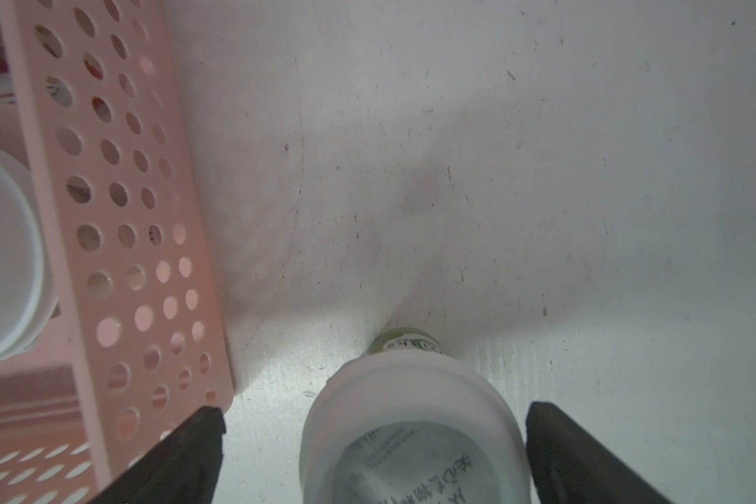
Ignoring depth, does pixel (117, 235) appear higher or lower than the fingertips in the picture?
higher
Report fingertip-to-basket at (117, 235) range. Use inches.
~3.9 inches
